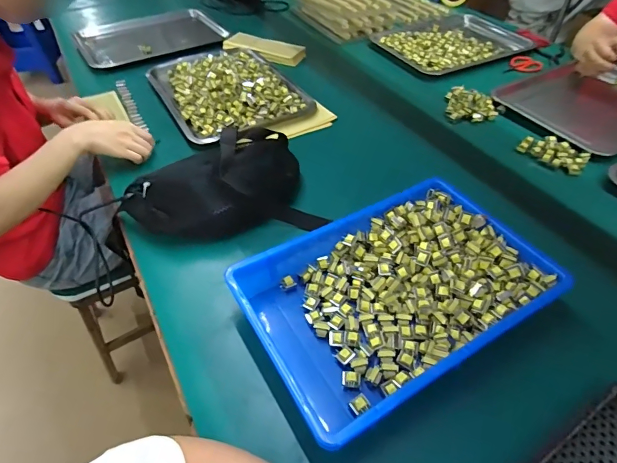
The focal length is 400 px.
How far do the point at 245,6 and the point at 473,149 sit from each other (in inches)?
37.19

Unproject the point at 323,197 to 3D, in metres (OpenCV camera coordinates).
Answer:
(0.036, -0.082, 0.956)

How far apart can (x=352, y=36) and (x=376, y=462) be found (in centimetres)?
108.8

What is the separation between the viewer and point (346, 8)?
45.12 inches

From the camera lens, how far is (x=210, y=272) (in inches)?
22.58

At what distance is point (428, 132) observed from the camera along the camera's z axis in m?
0.843

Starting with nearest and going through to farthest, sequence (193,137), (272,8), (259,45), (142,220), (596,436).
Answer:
1. (596,436)
2. (142,220)
3. (193,137)
4. (259,45)
5. (272,8)

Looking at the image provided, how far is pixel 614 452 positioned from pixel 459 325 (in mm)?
186

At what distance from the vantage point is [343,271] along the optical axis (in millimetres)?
536

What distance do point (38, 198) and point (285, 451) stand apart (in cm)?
56.3

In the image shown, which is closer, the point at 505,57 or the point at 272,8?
the point at 505,57

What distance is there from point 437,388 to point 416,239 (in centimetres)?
19.8

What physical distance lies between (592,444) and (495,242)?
244 mm

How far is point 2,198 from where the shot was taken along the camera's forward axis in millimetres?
626

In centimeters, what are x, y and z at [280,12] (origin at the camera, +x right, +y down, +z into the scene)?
(-9.4, -73.0, 133.8)

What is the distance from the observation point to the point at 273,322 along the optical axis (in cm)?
51.8

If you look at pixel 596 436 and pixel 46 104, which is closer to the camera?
pixel 596 436

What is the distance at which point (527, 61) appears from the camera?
102.4cm

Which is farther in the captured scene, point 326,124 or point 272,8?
point 272,8

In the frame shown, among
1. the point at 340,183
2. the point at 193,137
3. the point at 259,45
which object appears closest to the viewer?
the point at 193,137

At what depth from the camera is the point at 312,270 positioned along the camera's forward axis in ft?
1.804

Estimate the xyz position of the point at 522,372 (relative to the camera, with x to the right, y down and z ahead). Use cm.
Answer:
(24.1, 15.9, 44.3)

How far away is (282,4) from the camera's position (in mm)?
1366
